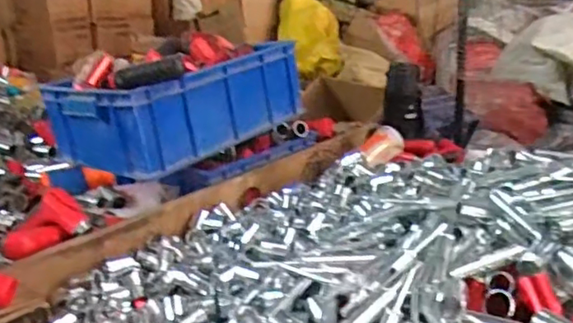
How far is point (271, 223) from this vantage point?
86.0cm

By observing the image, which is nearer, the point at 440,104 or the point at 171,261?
the point at 171,261

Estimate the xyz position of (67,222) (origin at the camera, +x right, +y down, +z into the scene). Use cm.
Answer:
(-29.2, 8.0, 78.8)

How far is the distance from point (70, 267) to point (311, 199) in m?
0.36

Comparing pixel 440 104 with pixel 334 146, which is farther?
pixel 440 104

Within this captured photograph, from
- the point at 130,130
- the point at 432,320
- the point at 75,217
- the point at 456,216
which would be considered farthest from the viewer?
the point at 130,130

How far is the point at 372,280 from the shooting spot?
61.8 cm

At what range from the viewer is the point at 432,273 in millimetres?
605

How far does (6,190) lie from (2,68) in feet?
5.21

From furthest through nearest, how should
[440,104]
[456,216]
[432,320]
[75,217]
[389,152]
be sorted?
[440,104] → [389,152] → [75,217] → [456,216] → [432,320]

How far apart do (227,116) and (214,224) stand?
209 mm

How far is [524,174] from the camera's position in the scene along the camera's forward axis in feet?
2.60

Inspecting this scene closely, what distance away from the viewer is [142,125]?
891 millimetres

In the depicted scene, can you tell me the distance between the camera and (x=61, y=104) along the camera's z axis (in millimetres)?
1017

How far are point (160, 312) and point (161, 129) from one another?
0.30 m

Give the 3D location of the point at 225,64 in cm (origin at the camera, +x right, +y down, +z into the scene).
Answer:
(-10.2, -16.4, 100.3)

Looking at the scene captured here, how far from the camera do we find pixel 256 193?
102.8 centimetres

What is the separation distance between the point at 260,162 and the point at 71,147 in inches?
13.08

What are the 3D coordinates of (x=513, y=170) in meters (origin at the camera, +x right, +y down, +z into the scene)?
(0.310, 0.012, 0.810)

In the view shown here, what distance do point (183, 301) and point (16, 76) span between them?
201.1 cm

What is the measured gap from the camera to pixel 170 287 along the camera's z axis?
30.54 inches

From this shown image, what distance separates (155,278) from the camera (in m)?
0.78

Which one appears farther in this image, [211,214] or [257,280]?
[211,214]
